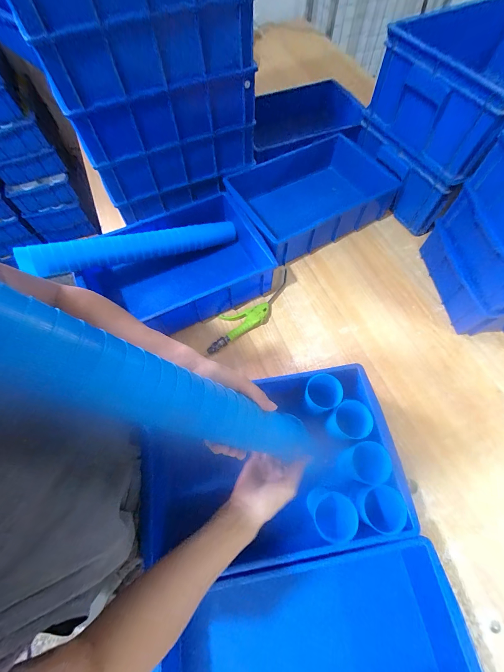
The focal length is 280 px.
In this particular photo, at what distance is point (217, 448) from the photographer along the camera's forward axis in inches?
13.03

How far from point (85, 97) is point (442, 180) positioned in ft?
2.493

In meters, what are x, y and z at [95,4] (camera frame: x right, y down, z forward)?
(-0.230, -0.488, 0.411)

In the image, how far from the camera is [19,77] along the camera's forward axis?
3.728ft

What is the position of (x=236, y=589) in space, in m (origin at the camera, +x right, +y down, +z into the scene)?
(-0.025, 0.415, 0.458)

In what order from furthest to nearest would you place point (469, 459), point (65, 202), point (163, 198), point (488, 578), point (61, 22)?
point (65, 202) > point (163, 198) > point (469, 459) > point (488, 578) > point (61, 22)

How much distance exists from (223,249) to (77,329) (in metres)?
0.567

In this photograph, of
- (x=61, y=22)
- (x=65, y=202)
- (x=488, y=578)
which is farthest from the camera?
(x=65, y=202)

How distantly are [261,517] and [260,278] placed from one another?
453 mm

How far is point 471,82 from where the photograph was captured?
0.515 m

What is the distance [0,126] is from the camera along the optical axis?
3.293ft

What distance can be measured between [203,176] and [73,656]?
82.8cm

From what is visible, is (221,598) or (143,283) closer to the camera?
(221,598)

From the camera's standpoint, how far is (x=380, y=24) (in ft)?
4.441

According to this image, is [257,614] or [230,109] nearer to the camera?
[257,614]

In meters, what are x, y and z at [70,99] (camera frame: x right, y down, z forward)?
(-0.319, -0.415, 0.490)

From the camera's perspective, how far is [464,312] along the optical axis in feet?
2.057

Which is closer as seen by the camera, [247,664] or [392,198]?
[247,664]

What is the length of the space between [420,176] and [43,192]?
4.661 ft

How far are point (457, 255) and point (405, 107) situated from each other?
1.154 ft

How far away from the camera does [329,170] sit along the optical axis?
2.734 ft

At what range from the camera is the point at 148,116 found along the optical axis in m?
0.558

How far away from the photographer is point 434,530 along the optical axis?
1.607 ft
